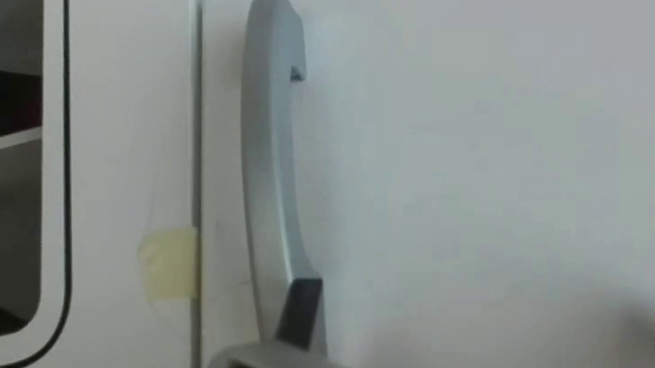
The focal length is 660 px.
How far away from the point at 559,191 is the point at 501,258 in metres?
0.026

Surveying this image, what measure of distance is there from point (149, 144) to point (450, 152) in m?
0.108

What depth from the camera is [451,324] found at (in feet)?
0.587

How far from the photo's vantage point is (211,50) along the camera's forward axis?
253 millimetres

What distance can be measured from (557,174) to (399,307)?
60 mm

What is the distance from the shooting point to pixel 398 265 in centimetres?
19.1

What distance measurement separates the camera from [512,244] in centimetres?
18.4

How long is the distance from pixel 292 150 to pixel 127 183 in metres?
0.068

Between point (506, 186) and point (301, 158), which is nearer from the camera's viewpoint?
point (506, 186)

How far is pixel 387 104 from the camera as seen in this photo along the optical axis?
21.8cm

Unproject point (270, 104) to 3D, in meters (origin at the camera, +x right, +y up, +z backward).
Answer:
(-0.017, 0.024, -0.202)

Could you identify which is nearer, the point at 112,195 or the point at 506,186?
the point at 506,186

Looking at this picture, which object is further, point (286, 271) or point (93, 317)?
point (93, 317)

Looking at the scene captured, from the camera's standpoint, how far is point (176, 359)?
0.200 m

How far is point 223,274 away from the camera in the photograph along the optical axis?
207 millimetres

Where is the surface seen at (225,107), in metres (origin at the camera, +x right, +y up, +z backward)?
(-0.035, 0.027, -0.237)

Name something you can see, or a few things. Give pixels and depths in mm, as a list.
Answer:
- gray handle (268,155): 194 mm

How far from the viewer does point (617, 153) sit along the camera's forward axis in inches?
7.32
